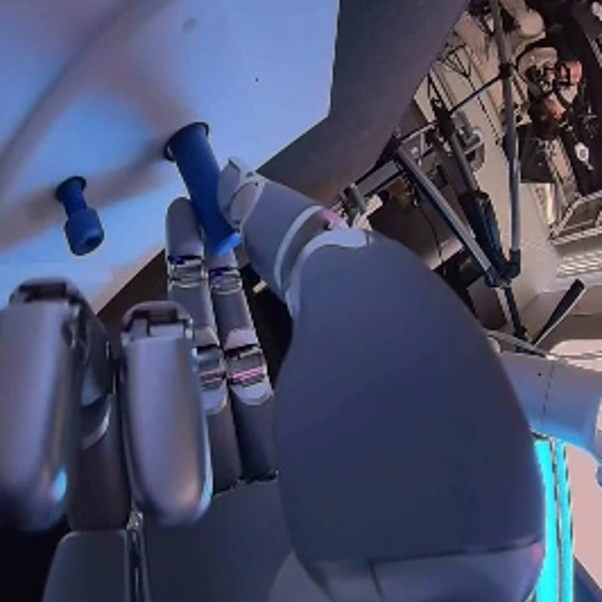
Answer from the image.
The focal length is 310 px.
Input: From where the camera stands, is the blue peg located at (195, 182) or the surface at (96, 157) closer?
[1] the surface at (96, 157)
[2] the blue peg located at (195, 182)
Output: 1
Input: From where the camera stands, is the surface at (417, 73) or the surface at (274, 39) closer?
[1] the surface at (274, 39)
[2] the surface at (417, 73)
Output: 1
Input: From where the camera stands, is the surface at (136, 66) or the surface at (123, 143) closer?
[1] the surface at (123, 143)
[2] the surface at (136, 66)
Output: 2
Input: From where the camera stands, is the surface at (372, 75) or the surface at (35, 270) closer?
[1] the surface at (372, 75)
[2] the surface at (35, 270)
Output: 2
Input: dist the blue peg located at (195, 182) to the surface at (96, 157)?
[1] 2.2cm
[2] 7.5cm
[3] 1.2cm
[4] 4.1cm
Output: 4
